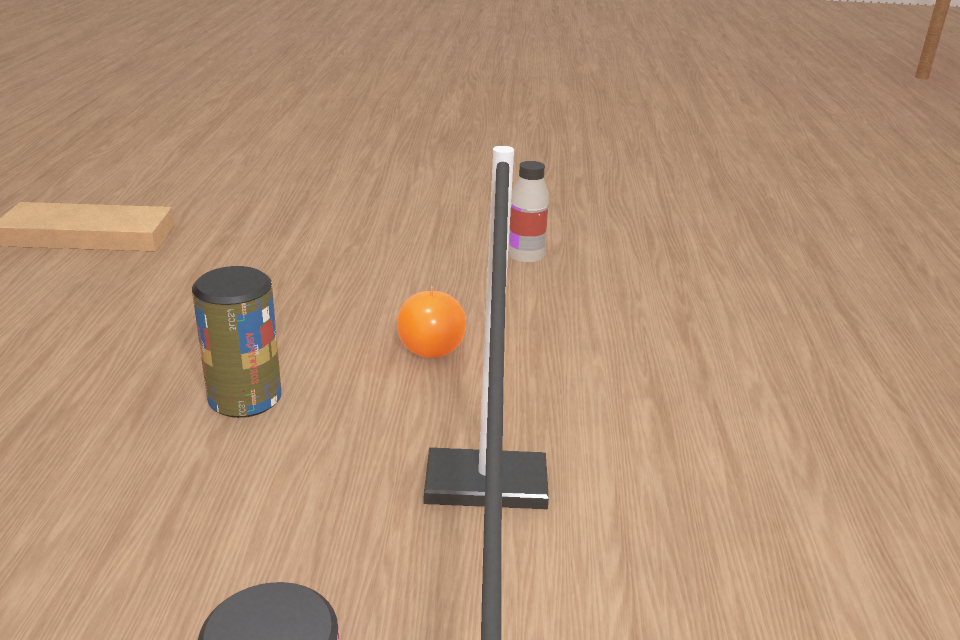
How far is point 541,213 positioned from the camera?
1.062 meters

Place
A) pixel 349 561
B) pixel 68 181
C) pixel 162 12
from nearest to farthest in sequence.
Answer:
pixel 349 561
pixel 68 181
pixel 162 12

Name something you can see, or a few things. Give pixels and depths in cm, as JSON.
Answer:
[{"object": "box", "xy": [85, 226], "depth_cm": 107.0}]

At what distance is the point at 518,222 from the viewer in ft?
3.503

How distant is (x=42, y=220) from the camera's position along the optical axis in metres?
1.080

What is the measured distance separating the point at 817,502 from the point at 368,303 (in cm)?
50.4

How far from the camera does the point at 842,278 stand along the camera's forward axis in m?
1.082

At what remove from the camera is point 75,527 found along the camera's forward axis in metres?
0.667

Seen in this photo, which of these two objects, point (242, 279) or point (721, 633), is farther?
point (242, 279)

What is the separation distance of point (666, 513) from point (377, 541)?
0.228m

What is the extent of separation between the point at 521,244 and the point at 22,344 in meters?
0.553

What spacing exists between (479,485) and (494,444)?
0.243 metres

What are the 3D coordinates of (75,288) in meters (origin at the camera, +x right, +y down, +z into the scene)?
(-0.449, -0.035, 0.989)

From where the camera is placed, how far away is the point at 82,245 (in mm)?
1072

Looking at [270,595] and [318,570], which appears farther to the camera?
[318,570]

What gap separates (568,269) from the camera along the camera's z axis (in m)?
1.076

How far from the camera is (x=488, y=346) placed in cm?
65.5

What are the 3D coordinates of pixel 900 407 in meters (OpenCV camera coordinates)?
(0.399, 0.083, 0.846)
